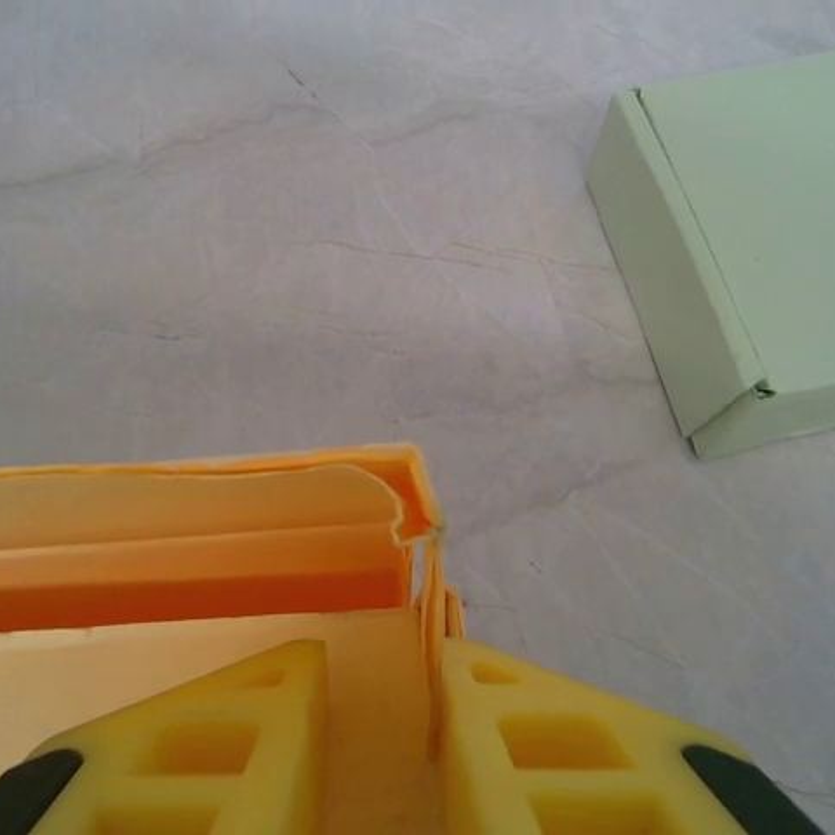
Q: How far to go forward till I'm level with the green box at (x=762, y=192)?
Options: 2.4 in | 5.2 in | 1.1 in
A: 5.2 in
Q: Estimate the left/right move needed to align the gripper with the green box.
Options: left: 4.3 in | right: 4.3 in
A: right: 4.3 in
